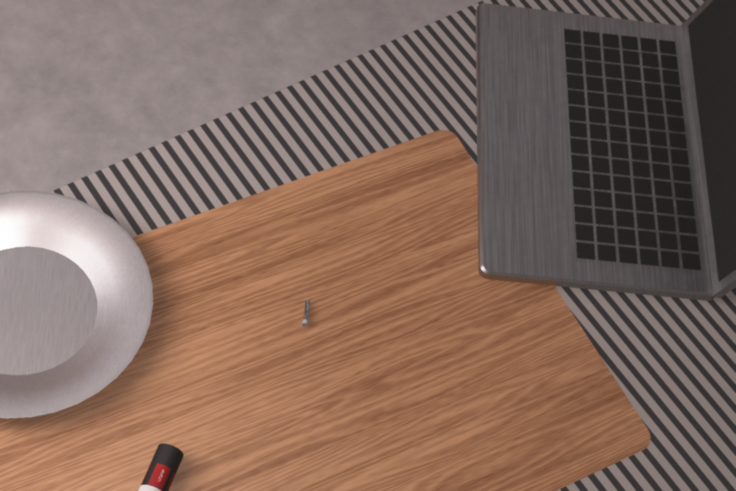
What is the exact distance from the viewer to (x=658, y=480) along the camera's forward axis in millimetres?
1116

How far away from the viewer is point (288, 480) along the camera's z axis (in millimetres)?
1075

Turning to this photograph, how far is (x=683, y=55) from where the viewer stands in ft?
4.433

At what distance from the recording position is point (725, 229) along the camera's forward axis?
1.213 metres

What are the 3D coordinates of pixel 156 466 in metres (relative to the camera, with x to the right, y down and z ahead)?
(-0.160, 0.166, 1.045)

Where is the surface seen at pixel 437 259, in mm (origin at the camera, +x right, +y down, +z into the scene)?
(60, 12, 1202)

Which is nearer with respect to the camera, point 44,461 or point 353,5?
point 44,461

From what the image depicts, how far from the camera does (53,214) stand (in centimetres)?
115.8

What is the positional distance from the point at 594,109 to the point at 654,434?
0.326 meters

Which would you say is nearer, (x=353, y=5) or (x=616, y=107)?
(x=616, y=107)

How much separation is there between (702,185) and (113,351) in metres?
0.552

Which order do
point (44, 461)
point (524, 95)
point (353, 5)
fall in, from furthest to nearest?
1. point (353, 5)
2. point (524, 95)
3. point (44, 461)

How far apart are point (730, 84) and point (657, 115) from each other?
0.244ft

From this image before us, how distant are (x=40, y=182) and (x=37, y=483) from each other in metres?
1.111

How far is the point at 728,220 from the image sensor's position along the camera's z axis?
3.978ft

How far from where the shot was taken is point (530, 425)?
1.127 meters

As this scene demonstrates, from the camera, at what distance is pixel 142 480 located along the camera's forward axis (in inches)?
41.10

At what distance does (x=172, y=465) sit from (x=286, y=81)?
128.6 centimetres

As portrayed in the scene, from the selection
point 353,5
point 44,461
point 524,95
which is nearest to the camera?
point 44,461

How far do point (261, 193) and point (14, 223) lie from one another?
0.212 meters

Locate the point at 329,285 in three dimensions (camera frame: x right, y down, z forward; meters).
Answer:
(-0.033, 0.034, 1.173)

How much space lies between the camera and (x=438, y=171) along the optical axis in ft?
4.110
